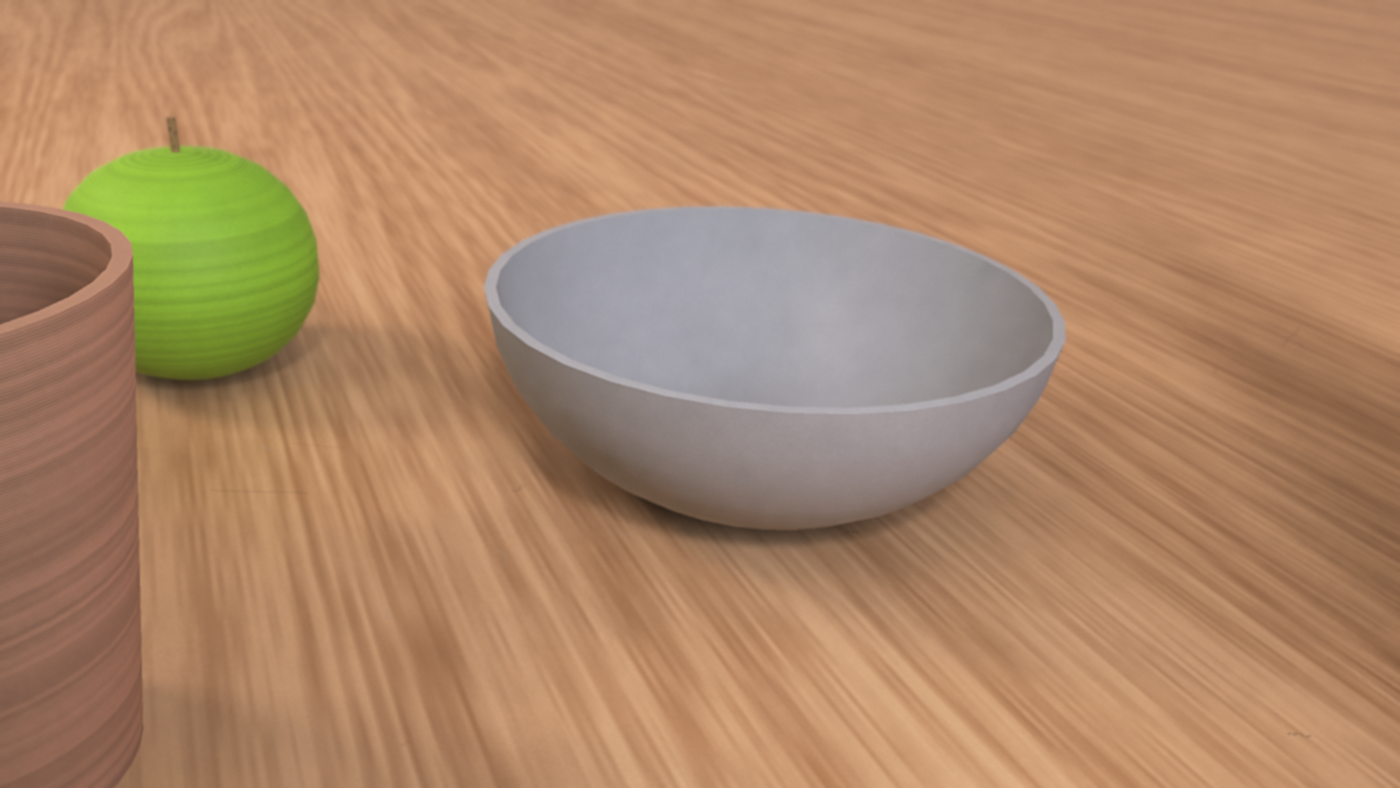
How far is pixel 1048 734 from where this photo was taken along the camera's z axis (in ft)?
0.765

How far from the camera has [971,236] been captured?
550 mm

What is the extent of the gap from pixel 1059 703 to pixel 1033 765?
0.022m

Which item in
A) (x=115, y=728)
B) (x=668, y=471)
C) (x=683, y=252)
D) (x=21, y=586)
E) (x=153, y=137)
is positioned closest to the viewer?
(x=21, y=586)

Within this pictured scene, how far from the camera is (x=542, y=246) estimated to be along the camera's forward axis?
0.335 meters

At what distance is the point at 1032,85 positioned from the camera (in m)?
0.960

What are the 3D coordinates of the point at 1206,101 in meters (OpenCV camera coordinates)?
(0.420, -0.242, 0.939)

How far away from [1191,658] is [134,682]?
222 millimetres

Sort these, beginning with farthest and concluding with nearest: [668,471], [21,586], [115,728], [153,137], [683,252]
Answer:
[153,137]
[683,252]
[668,471]
[115,728]
[21,586]

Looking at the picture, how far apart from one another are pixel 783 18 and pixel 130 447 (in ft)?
3.864

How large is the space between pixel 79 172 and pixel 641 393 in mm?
443

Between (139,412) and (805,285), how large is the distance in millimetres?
209

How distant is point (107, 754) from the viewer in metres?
0.200

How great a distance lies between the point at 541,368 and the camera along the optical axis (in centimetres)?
26.2

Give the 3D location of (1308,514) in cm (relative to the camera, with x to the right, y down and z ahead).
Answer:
(17.3, 3.4, 32.3)

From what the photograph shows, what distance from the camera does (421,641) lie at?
0.248 m

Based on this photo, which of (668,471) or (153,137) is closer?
(668,471)

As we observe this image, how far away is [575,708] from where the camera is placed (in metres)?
0.232

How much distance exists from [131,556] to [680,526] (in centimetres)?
13.8

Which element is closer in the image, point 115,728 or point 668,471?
point 115,728

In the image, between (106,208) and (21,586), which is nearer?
(21,586)

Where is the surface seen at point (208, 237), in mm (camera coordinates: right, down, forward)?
(-139, -44, 321)

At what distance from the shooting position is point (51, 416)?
0.164 m
